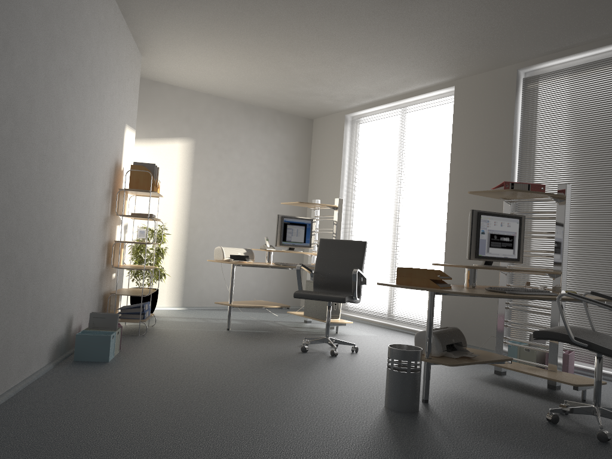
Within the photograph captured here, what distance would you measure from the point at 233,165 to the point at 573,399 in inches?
209

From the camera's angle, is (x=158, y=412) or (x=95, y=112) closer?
(x=158, y=412)

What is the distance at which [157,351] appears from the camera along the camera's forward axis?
436 cm

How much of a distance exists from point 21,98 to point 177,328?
3.26m

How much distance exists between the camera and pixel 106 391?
3.14 m

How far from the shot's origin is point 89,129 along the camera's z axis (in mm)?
4153

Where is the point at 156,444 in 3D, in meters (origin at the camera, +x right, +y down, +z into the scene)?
(-0.68, 0.97, 2.39)

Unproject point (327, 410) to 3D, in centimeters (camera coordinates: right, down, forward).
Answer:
(13, 105, 309)

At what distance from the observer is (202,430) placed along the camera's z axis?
8.56 feet

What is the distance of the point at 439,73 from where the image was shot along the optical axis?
5.93 meters

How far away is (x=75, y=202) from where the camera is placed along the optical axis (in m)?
3.92

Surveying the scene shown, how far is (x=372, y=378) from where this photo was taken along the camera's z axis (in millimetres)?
3966

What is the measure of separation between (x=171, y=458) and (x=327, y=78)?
5.04 meters

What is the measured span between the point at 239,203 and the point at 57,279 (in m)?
4.16

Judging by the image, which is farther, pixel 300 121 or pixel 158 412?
pixel 300 121

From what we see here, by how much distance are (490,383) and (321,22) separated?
3403 millimetres

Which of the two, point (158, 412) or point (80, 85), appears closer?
point (158, 412)

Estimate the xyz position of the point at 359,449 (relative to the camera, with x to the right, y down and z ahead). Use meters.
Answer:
(0.25, 1.04, 2.50)

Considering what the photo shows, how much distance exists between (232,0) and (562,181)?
3450 millimetres

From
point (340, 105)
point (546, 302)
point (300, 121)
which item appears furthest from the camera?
point (300, 121)

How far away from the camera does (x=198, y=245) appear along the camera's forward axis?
7.32m

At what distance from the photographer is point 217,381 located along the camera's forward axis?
140 inches

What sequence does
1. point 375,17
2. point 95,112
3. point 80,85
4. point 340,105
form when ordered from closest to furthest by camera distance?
point 80,85
point 95,112
point 375,17
point 340,105
